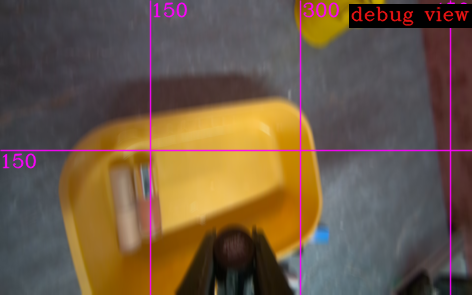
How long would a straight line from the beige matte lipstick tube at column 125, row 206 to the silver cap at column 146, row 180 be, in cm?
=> 3.2 cm
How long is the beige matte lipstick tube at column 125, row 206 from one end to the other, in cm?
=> 8.4 cm
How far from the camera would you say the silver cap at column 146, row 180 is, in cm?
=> 17.8 cm
